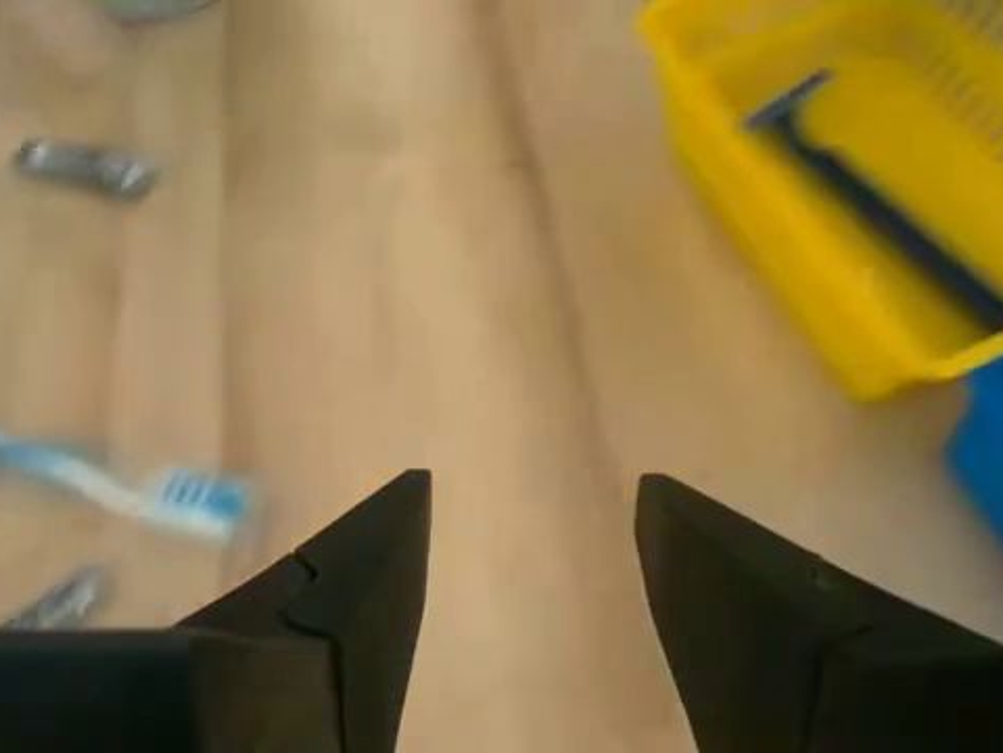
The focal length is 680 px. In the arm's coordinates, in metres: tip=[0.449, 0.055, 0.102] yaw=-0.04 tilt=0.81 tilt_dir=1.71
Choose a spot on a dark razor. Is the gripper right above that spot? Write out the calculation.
Dark razor: at (874, 199)
Where the gripper would land: (584, 588)
Error right in the picture ~ 0.108 m
Error up in the picture ~ 0.125 m
Picture right, in the arm's axes = (cos(yaw), sin(yaw)) = (cos(-0.04), sin(-0.04)) = (0.999, -0.040)
Picture up, in the arm's axes = (-sin(yaw), cos(yaw)) = (0.040, 0.999)
Move = error right * picture right + error up * picture up = 0.108 * (0.999, -0.040) + 0.125 * (0.040, 0.999) = (0.113, 0.121) m
New position = tip + move = (0.449, 0.055) + (0.113, 0.121) = (0.562, 0.176) m
Length of the move = sqrt(0.113**2 + 0.121**2) = 0.166 m
Lined up (within 0.02 m)? 0.166 >= 0.02, so no
